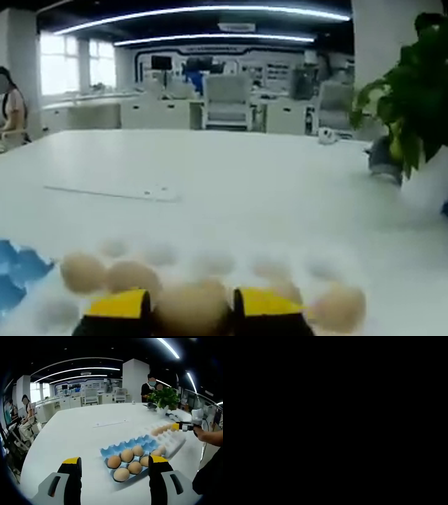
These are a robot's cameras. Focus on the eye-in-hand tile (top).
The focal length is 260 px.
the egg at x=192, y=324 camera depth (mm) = 91
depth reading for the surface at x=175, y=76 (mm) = 5634
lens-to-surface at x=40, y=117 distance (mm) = 2788
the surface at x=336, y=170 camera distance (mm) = 580
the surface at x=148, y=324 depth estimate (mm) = 85
